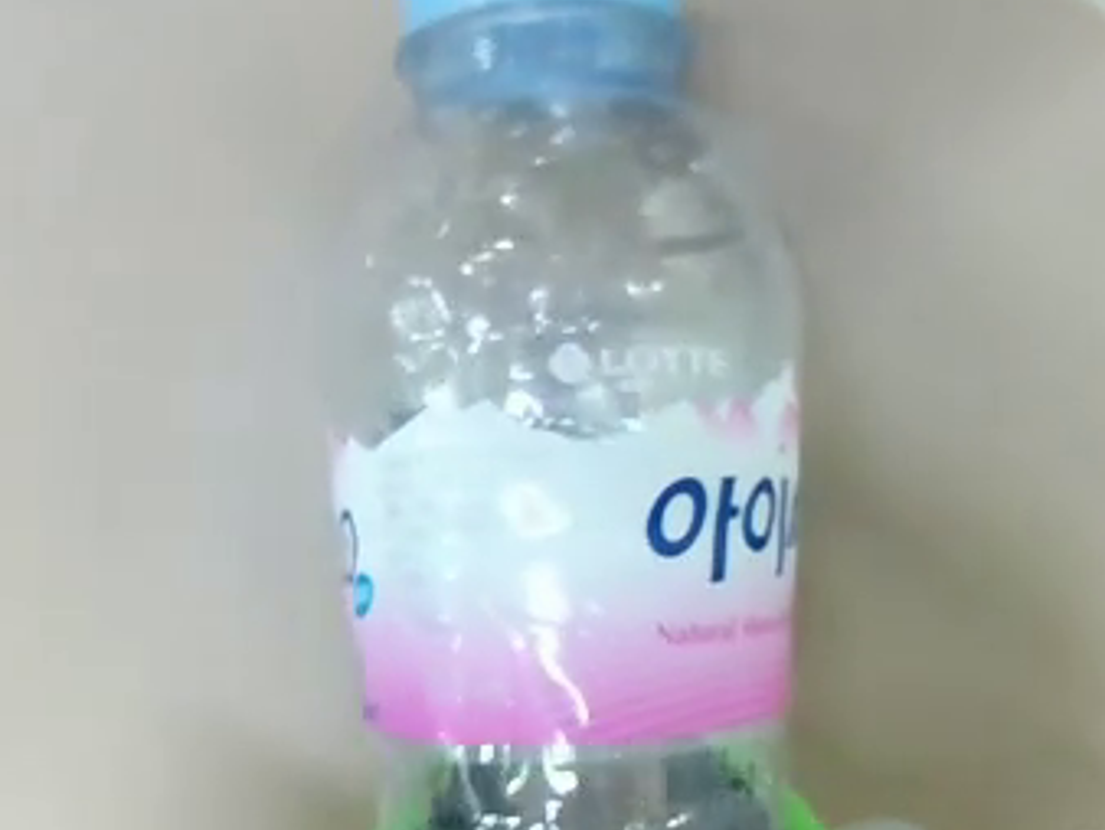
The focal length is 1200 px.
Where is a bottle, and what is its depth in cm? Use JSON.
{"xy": [567, 432], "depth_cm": 10.8}
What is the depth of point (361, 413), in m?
0.12
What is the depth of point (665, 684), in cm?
11.1
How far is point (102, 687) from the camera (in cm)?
16.8
